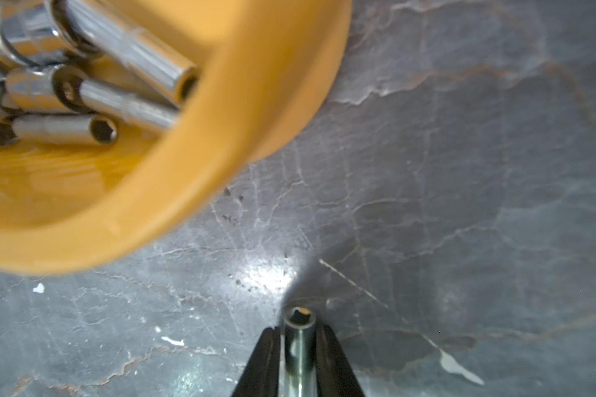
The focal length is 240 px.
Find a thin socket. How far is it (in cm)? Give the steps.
Position in the image: (131, 45)
Edge pixels: (116, 61), (140, 26)
Size in pixels = √((140 − 116)² + (61 − 26)²) = 42 px
True size ≈ 1.4 cm
Distance from the camera = focal length × true size ÷ size in pixels = 240 × 1.4 ÷ 42 = 8.0 cm
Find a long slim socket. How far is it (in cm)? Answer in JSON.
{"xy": [107, 99], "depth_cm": 8.7}
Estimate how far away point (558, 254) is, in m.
0.070
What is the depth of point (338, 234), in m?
0.087
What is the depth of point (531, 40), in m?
0.063
